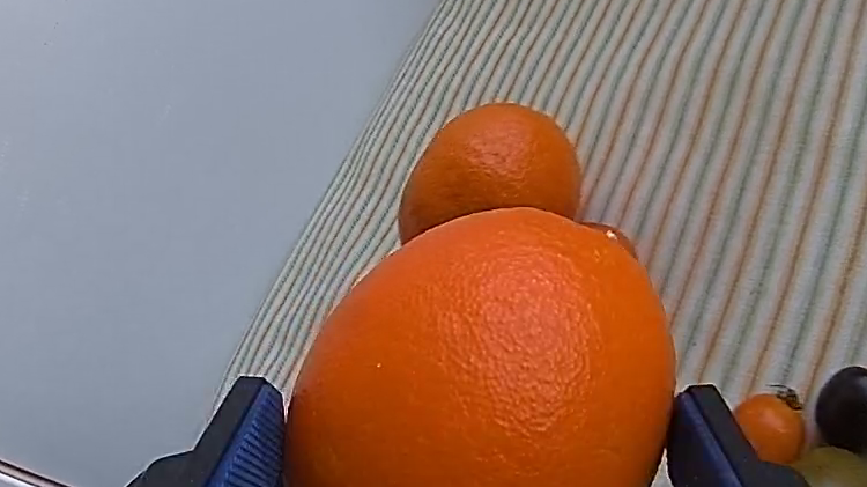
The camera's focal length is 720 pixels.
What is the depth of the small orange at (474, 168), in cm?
25.0
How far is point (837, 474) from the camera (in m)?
0.141
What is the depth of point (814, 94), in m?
0.222
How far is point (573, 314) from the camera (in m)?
0.101
